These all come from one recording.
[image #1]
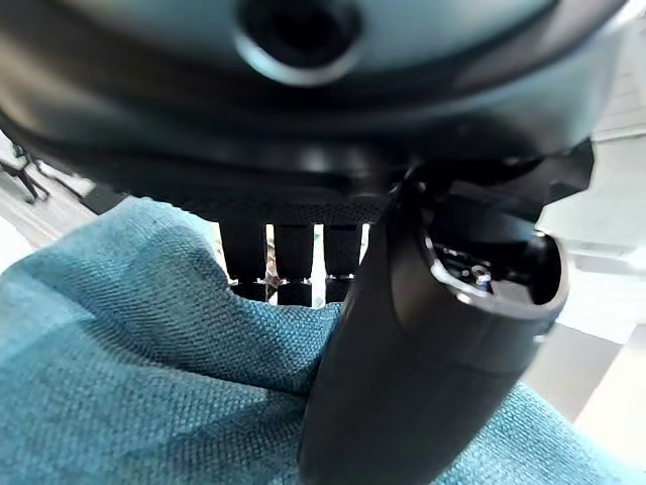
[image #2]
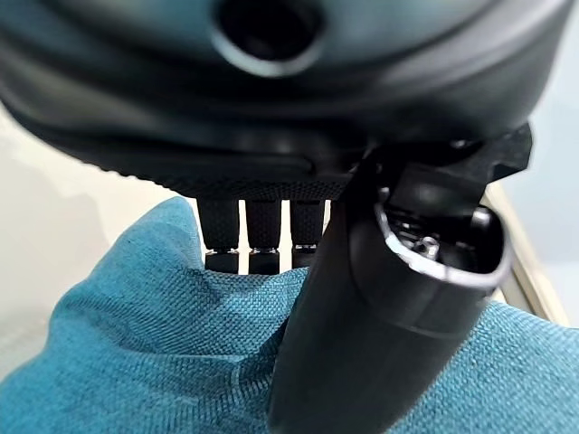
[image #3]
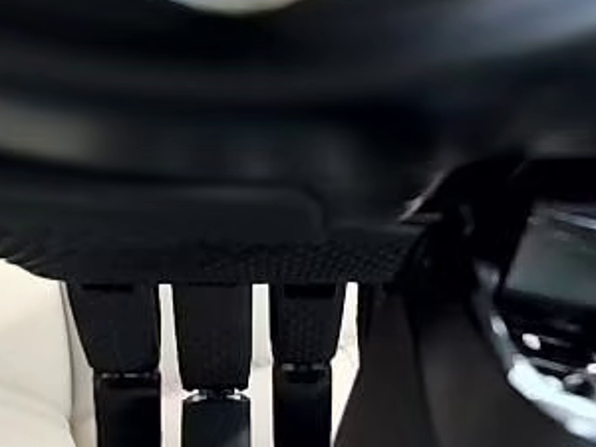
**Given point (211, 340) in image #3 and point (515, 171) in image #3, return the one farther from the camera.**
That would be point (211, 340) in image #3.

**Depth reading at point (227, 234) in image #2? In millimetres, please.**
Point (227, 234) in image #2 sits about 126 mm away.

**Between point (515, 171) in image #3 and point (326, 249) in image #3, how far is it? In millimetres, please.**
I'd say 26 mm.

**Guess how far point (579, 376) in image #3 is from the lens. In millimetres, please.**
About 64 mm from the camera.

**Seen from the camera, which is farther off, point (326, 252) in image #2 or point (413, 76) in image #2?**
Point (326, 252) in image #2 is the farther one.

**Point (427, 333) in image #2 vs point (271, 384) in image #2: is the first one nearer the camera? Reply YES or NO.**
YES

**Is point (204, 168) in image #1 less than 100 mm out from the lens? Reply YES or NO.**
YES

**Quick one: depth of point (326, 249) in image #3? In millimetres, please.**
Roughly 84 mm.

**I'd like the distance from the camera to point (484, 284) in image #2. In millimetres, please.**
I'd estimate 60 mm.

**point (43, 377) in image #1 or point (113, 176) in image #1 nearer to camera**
Point (113, 176) in image #1 is in front.

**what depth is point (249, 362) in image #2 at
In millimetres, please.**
Depth: 86 mm.

